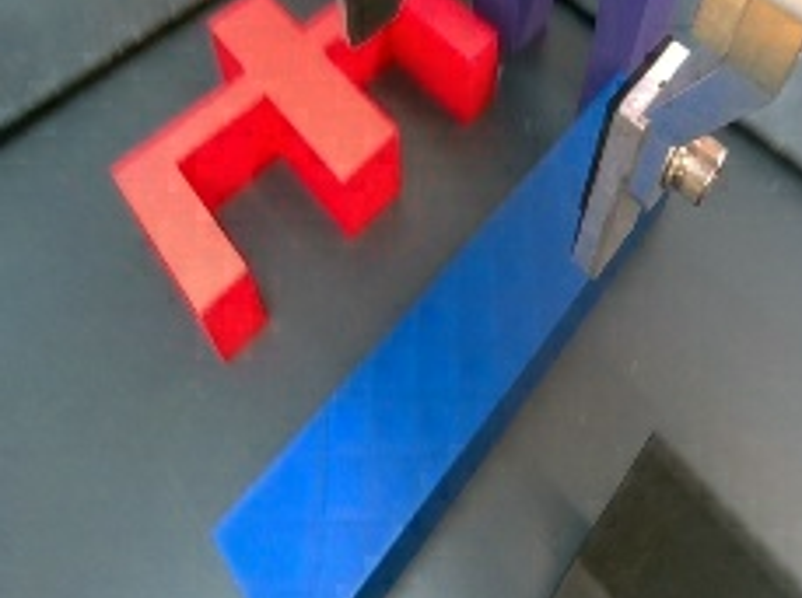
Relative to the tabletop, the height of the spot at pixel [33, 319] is 0cm.
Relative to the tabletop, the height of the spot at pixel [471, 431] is 4cm.
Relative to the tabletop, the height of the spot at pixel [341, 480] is 4cm.
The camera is 20cm above the tabletop.
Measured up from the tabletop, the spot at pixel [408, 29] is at 2cm.
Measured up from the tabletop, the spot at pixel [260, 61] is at 3cm.
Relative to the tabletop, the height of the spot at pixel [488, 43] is 3cm.
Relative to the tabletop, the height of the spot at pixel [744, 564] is 3cm.
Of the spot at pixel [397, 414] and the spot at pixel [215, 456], the spot at pixel [397, 414] is higher.
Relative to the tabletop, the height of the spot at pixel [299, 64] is 3cm.
